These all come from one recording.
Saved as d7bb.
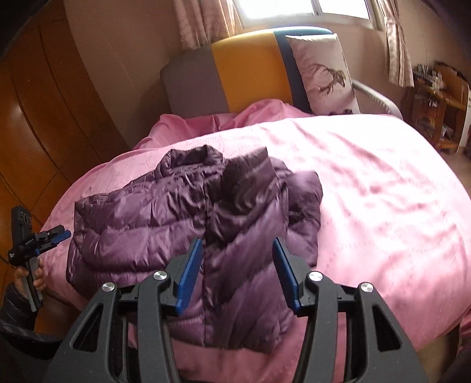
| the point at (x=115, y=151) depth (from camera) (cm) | 143 |
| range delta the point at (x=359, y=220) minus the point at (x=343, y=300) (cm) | 16 |
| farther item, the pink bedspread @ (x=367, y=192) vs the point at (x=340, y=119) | point at (x=340, y=119) |
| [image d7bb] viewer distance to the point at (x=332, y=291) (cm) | 6 |
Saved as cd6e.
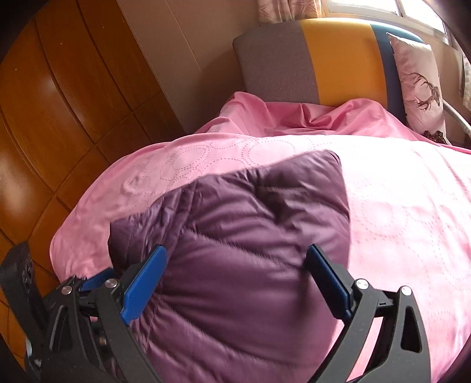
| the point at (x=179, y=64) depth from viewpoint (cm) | 105 |
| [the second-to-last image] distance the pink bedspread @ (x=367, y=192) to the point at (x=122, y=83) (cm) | 178 |
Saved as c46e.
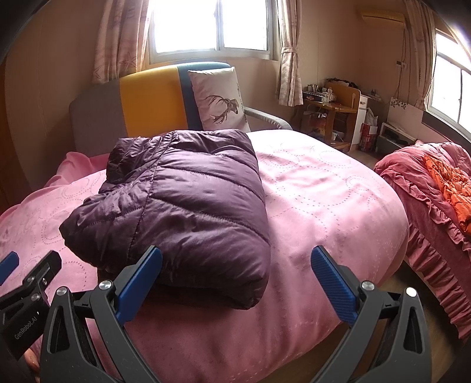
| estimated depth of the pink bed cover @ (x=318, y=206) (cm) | 31 |
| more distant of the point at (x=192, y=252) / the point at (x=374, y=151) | point at (x=374, y=151) |
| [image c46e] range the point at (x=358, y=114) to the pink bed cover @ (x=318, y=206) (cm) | 207 |
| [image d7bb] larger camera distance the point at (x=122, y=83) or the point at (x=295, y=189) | point at (x=122, y=83) |
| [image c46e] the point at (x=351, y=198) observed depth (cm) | 32 |
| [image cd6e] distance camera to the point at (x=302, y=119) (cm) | 74 |
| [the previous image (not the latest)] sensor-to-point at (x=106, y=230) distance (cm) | 39 |
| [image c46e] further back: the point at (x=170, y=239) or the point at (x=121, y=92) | point at (x=121, y=92) |
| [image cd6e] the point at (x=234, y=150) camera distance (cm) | 44 |
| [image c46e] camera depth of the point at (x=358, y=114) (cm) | 159 |
